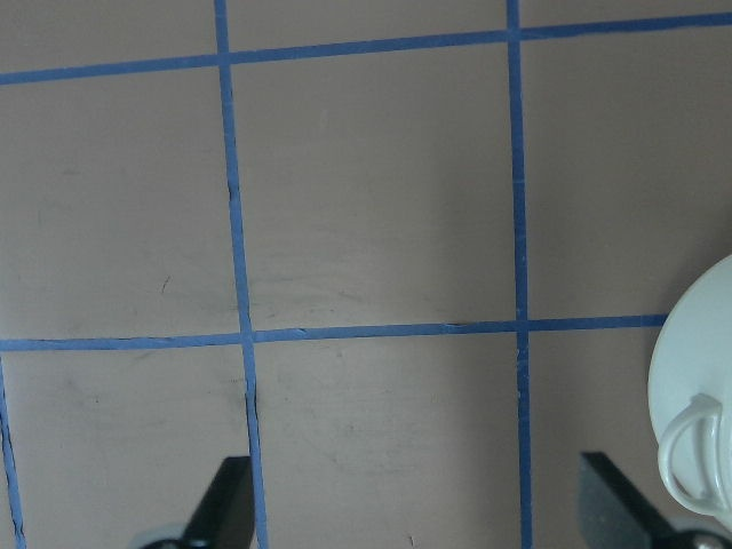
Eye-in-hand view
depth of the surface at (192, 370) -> About 0.475 m
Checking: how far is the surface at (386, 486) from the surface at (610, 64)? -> About 0.403 m
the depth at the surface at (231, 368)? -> About 0.472 m
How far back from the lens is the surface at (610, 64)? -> About 0.422 m
